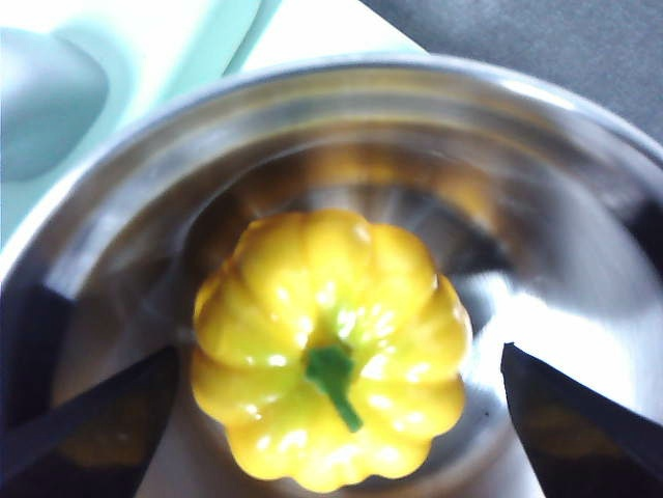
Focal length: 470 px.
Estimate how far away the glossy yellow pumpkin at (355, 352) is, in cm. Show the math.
Physical span ≈ 6.8 cm
Edge pixels: (196, 345), (466, 357)
Apparent span = √((466 − 196)² + (357 − 345)²) = 270 px
Distance from the camera = focal length × physical span / apparent span = 470 × 6.8 / 270 = 11.8 cm
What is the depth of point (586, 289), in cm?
14.0
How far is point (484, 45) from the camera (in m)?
0.20
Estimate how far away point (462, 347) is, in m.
0.12
